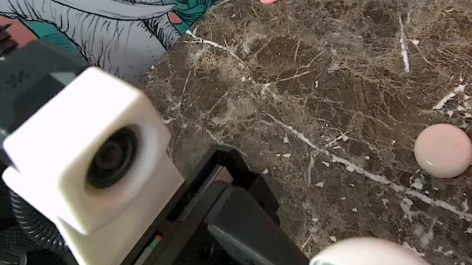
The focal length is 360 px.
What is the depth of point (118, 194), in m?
0.106
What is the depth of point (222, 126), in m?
0.482
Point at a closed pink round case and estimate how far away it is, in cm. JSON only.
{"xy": [444, 150], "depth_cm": 33.0}
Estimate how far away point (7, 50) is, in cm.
13.3
